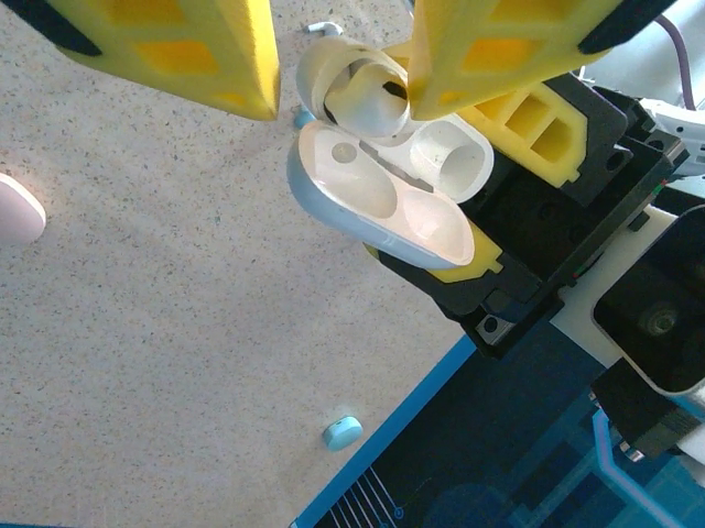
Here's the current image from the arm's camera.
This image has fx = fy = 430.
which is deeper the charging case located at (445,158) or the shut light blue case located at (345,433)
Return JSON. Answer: {"estimate": "shut light blue case"}
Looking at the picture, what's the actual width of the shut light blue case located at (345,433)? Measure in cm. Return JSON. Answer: {"estimate_cm": 6.0}
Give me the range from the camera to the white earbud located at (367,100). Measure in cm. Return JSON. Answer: {"estimate_cm": 9.1}
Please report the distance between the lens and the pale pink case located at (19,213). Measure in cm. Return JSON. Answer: {"estimate_cm": 32.7}
